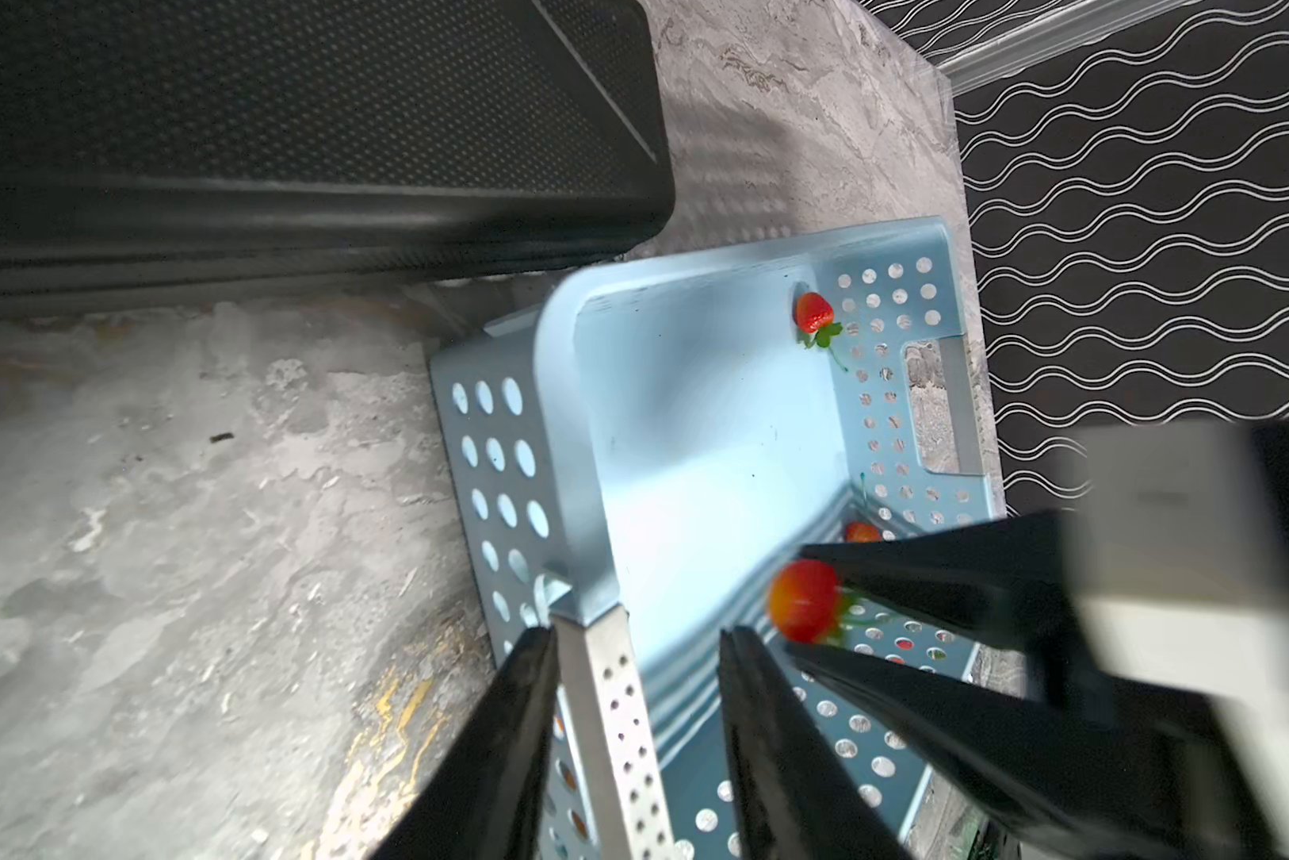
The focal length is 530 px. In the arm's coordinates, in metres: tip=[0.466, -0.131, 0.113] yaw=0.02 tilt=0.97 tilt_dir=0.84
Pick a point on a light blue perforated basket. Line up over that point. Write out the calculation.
Light blue perforated basket: pixel (663, 445)
Going straight down, the gripper lands at: (422, 584)
Error right in the image ≈ 0.104 m
Error up in the image ≈ 0.043 m
Image right, in the arm's axes = (cos(yaw), sin(yaw)) = (cos(0.02), sin(0.02)) = (1.000, 0.020)
Image up, in the arm's axes = (-sin(yaw), cos(yaw)) = (-0.020, 1.000)
Move = error right × image right + error up × image up = 0.104 × (1.000, 0.020) + 0.043 × (-0.020, 1.000) = (0.103, 0.045) m
Goal = tip + move = (0.466, -0.131) + (0.103, 0.045) = (0.569, -0.086) m
Length of the move = √(0.103² + 0.045²) = 0.112 m
Lined up already (within 0.02 m)? 0.112 ≥ 0.02, so no
